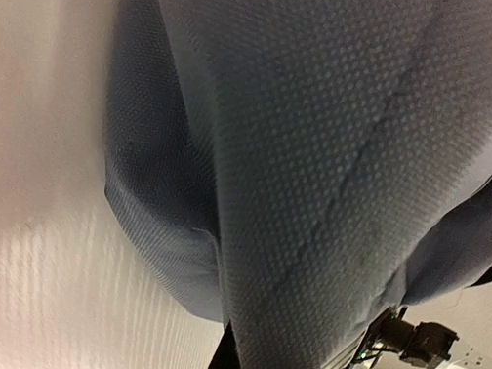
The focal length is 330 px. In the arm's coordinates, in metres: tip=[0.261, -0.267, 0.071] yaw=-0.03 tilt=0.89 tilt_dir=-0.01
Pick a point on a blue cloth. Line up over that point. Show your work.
Blue cloth: pixel (354, 119)
Spot straight below the gripper: (181, 259)
Offset right in the image ≈ 0.006 m
Offset up in the image ≈ 0.066 m
Image right, in the arm's axes = (cos(yaw), sin(yaw)) = (cos(-0.03), sin(-0.03)) = (1.000, -0.030)
Image up, in the arm's axes = (-sin(yaw), cos(yaw)) = (0.030, 1.000)
Move = offset right * image right + offset up * image up = 0.006 * (1.000, -0.030) + 0.066 * (0.030, 1.000) = (0.008, 0.066) m
New position = tip + move = (0.261, -0.267) + (0.008, 0.066) = (0.269, -0.201) m
Distance to move = sqrt(0.008^2 + 0.066^2) = 0.066 m
Lined up already (within 0.02 m)? 0.066 >= 0.02, so no
